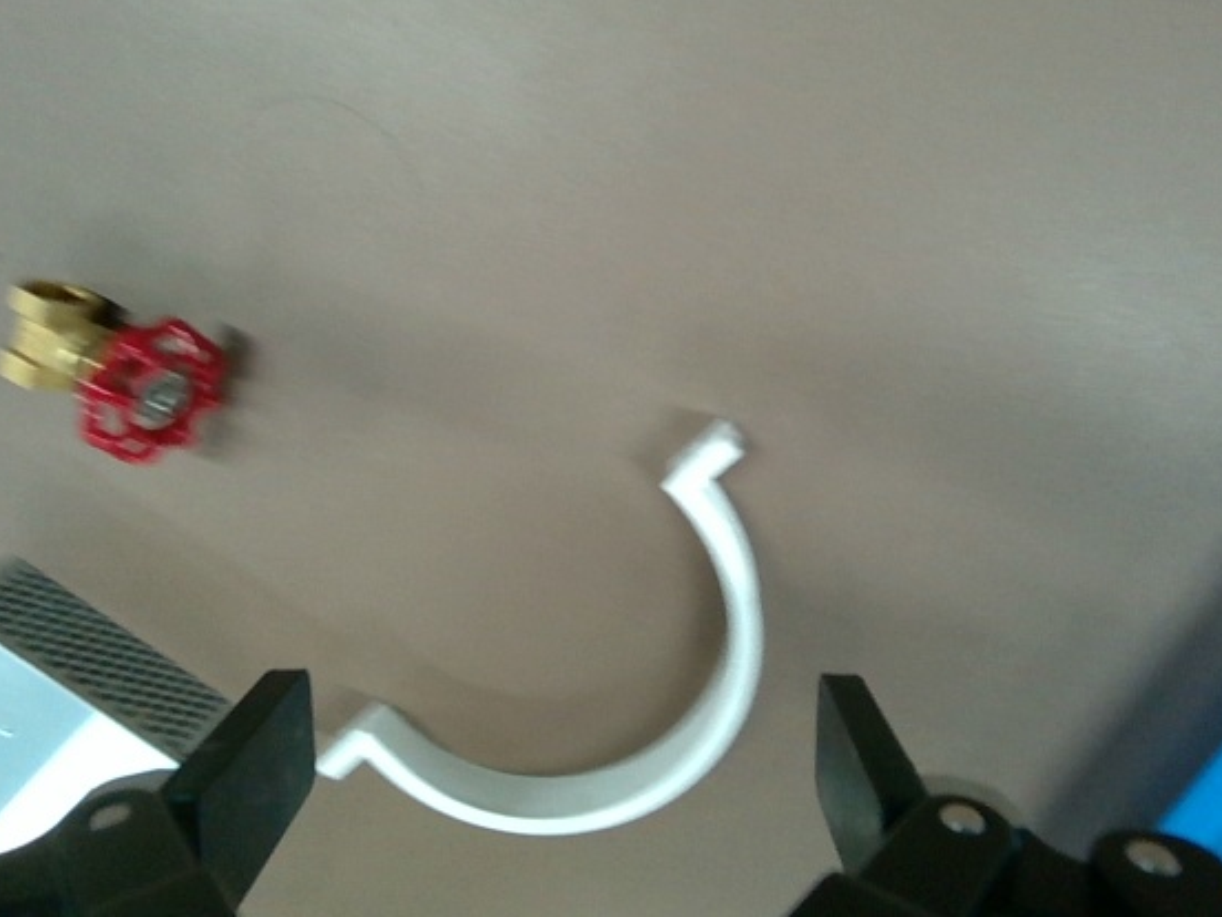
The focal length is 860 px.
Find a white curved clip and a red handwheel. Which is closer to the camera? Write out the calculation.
White curved clip: at (594, 800), depth: about 31.6 cm
Red handwheel: at (160, 375), depth: about 27.9 cm
Depths: 27.9 < 31.6
Answer: red handwheel
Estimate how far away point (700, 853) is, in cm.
33.8
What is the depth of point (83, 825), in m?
0.10
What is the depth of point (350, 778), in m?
0.35
